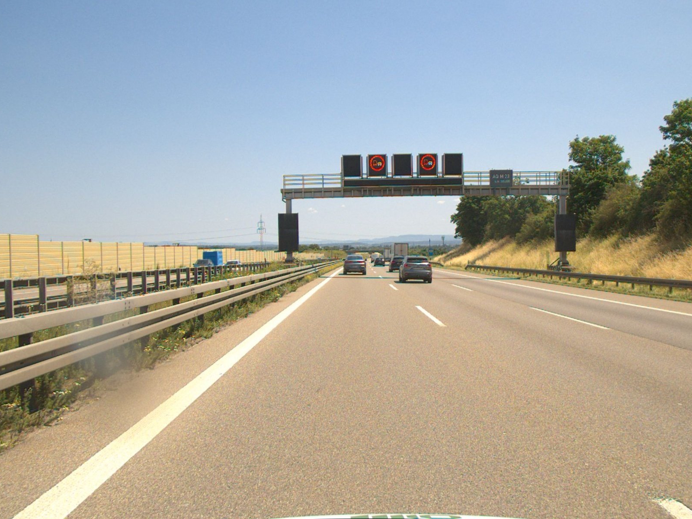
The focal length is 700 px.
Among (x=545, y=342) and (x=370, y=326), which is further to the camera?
(x=370, y=326)

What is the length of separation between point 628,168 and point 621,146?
15.4 meters

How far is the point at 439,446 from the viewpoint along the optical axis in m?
5.54

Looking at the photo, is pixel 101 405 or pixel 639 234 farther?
pixel 639 234

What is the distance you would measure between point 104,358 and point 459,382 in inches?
179

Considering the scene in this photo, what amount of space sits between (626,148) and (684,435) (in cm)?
7391

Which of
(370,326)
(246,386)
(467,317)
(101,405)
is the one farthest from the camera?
(467,317)

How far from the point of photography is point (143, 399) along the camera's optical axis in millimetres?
7418

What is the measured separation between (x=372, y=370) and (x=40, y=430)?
4420 mm

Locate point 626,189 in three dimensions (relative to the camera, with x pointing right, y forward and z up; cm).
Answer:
(2193, 5380, 521)

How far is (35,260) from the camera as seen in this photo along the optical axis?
61199 millimetres

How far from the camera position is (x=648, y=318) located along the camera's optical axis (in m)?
17.4

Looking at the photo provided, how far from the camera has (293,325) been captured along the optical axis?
15212 mm

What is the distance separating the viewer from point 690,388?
8120mm

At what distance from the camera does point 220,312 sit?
53.8ft

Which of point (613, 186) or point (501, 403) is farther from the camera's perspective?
point (613, 186)

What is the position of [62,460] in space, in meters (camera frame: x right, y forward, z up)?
(-2.10, 5.24, -1.42)

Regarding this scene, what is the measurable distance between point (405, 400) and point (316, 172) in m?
46.1

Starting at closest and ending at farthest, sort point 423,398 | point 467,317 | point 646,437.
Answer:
point 646,437 < point 423,398 < point 467,317

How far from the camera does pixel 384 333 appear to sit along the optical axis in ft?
45.2

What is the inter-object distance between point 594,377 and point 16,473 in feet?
21.9

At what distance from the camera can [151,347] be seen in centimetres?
1096

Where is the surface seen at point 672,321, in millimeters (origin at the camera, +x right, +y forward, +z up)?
(7820, 16480, -1423)
